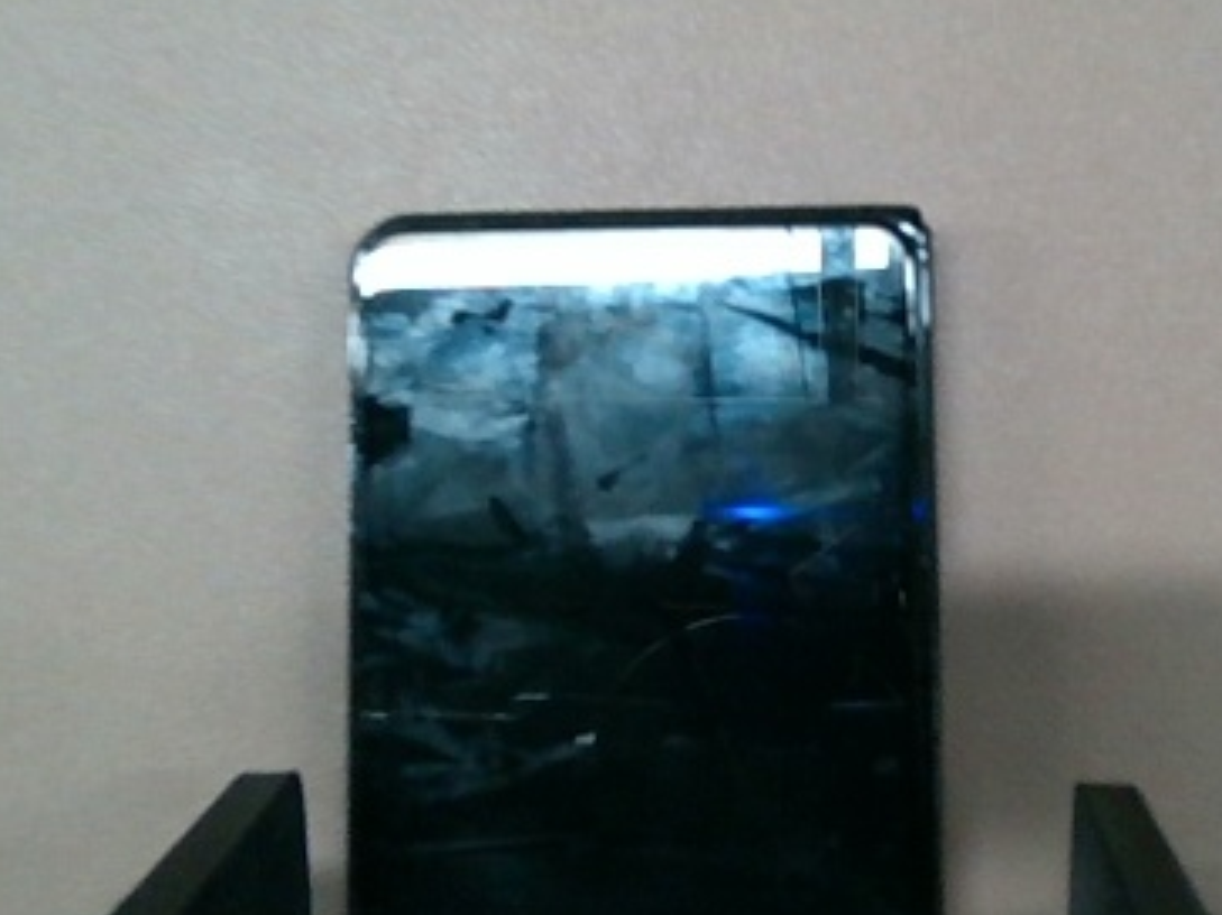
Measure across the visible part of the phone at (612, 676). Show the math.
True span ≈ 7.0 cm
Edge pixels: (351, 676), (934, 676)
Apparent span = 934 − 351 = 583 px
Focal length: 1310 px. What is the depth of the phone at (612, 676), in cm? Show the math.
Distance from the camera = focal length × true span / apparent span = 1310 × 7.0 / 583 = 15.7 cm
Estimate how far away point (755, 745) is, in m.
0.155
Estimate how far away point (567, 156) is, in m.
0.172
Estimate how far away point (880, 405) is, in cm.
15.8
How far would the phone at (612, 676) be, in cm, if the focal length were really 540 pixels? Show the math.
Distance from the camera = focal length × true span / apparent span = 540 × 7.0 / 583 = 6.5 cm
